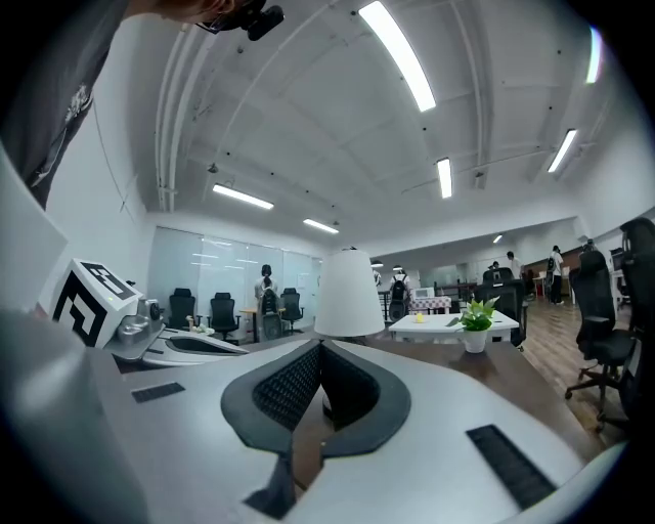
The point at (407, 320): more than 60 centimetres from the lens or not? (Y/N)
Y
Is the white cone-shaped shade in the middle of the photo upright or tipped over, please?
Upright
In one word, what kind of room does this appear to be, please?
Office
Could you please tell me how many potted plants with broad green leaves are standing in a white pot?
One
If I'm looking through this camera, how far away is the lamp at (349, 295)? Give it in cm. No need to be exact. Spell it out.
thirty centimetres
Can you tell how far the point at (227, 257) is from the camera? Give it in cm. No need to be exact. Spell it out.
three hundred thirty-three centimetres
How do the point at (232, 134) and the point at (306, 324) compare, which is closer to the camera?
the point at (232, 134)
